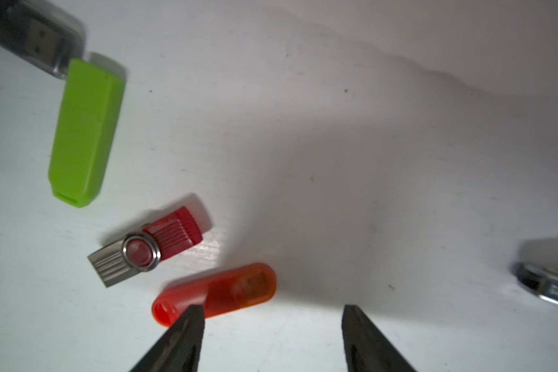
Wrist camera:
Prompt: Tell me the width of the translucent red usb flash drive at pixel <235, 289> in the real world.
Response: 1.9 cm

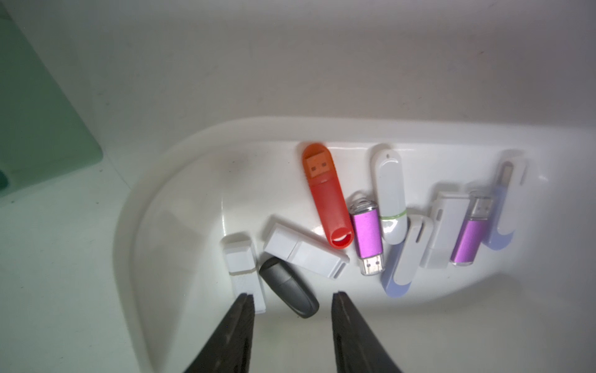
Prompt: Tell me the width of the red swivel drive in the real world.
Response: 1.7 cm

